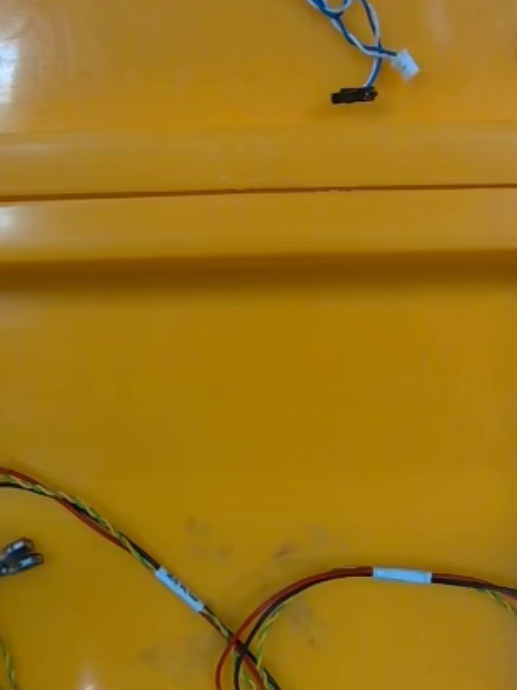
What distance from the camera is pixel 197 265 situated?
23.9cm

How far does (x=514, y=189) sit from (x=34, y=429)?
0.184 meters

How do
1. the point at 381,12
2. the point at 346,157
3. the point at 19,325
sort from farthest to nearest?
the point at 19,325 → the point at 381,12 → the point at 346,157

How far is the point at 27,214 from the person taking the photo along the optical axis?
175 mm

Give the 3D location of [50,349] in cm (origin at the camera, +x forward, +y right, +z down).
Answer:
(24.4, -7.6, 0.2)

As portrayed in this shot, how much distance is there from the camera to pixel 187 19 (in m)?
0.227

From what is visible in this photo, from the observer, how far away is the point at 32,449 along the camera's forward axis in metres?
0.250

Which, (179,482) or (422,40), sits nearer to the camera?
(422,40)

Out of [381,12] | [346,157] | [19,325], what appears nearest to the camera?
[346,157]

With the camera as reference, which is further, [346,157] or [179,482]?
[179,482]

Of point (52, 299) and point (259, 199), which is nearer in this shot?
point (259, 199)

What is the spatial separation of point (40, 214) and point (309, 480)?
0.135 m

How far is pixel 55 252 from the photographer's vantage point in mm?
176

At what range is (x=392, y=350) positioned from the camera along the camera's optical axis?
24.0cm

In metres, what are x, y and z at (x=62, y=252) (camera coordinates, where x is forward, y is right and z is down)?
(0.176, -0.051, -0.024)

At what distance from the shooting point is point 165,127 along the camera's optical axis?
23.1 cm

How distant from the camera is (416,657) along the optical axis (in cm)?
25.7

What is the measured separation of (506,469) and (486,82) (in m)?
0.136

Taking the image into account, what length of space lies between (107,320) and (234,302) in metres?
0.047

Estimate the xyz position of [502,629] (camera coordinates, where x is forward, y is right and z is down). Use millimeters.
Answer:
(254, 99, 115)

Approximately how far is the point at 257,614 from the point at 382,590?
0.168 ft

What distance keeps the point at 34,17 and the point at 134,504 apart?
0.565 feet

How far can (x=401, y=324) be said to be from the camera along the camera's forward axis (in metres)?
0.239
